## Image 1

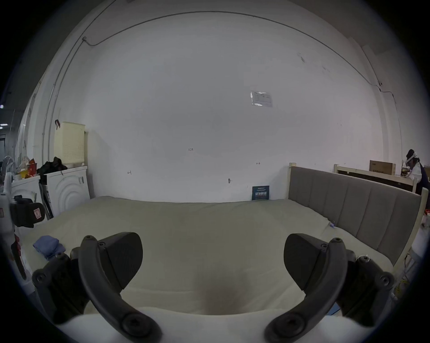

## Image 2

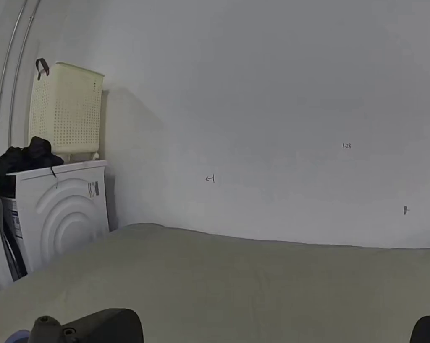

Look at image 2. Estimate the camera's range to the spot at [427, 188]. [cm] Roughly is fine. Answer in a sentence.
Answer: That's 83 centimetres.
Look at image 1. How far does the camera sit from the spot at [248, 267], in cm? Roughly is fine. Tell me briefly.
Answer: Approximately 37 centimetres.
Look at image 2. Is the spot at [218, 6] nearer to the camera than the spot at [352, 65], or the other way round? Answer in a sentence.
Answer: The spot at [352, 65] is closer to the camera.
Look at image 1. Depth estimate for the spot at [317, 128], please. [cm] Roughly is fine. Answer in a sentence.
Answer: The depth is 112 centimetres.
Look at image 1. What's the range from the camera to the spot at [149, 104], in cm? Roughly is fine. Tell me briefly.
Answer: Looks like 101 centimetres.
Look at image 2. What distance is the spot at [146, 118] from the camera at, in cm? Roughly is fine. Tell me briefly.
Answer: Close to 130 centimetres.
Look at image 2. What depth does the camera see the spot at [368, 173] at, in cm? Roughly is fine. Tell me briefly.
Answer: Maybe 93 centimetres.
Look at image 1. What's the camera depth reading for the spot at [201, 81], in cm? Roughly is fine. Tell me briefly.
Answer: Roughly 100 centimetres.
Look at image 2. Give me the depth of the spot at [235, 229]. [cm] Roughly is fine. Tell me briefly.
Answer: Roughly 116 centimetres from the viewpoint.
